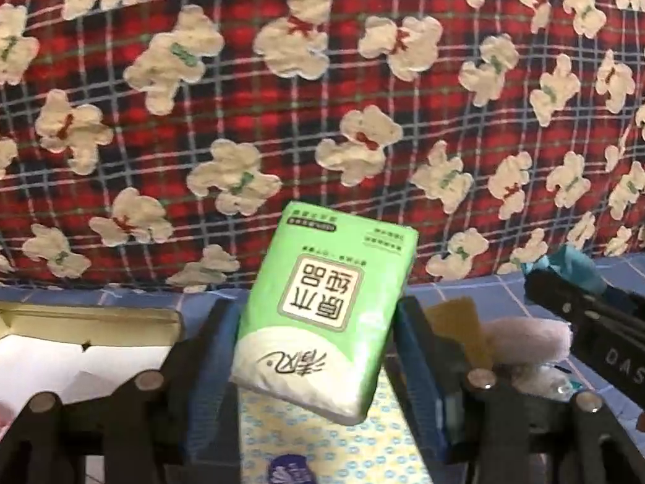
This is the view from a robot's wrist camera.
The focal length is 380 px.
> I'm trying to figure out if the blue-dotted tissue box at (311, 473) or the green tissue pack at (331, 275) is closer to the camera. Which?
The green tissue pack
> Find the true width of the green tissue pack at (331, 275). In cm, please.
4.5 centimeters
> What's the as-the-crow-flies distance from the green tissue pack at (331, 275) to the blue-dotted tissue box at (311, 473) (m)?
0.112 meters
